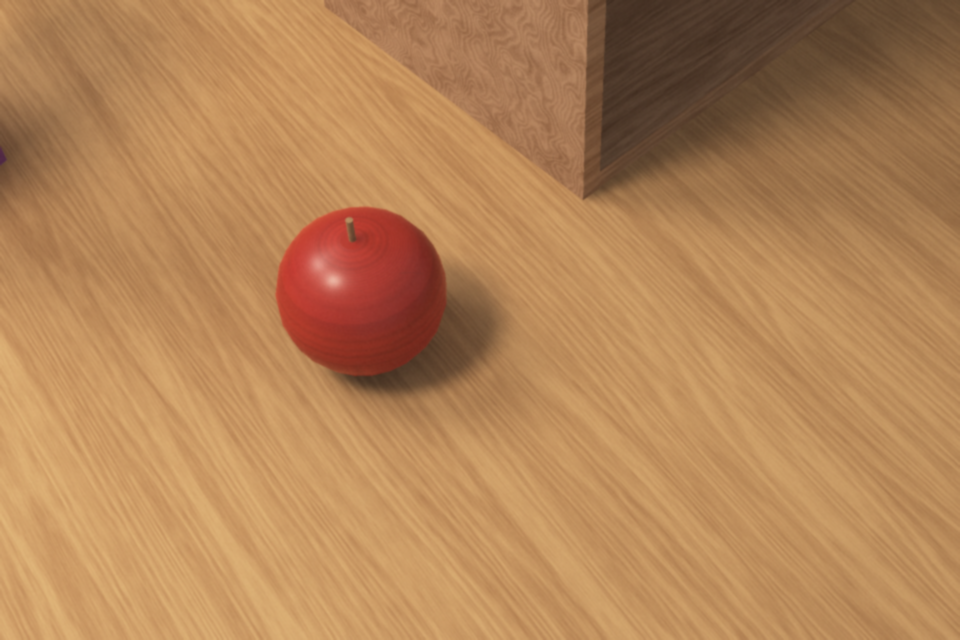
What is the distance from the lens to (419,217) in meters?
0.55

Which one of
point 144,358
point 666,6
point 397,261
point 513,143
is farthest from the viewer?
point 666,6

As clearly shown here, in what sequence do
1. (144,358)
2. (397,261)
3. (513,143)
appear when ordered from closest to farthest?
(397,261)
(144,358)
(513,143)

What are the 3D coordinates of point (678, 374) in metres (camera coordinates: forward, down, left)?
(0.500, 0.020, -0.072)

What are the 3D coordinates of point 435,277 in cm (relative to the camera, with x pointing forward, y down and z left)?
(48.1, -1.5, 1.6)

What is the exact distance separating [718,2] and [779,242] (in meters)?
0.13

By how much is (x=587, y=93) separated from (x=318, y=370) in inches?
5.62

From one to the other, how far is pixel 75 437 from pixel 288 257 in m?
0.10

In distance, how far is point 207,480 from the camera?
1.580 feet

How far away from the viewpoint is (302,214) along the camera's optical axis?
0.56 m

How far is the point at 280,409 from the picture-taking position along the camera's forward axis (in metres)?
0.50

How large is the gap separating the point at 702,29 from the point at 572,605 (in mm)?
276

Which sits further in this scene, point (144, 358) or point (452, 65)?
point (452, 65)

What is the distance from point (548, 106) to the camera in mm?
533

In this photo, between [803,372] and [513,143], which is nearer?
[803,372]

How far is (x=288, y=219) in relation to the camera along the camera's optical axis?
1.820ft

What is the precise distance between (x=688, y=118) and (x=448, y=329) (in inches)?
5.72

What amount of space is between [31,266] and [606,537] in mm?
254

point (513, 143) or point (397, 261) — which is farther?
point (513, 143)

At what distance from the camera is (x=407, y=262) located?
0.47m

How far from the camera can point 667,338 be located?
510 millimetres

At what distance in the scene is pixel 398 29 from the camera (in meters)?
0.59

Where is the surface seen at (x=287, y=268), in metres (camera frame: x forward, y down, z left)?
(0.478, -0.018, 0.067)
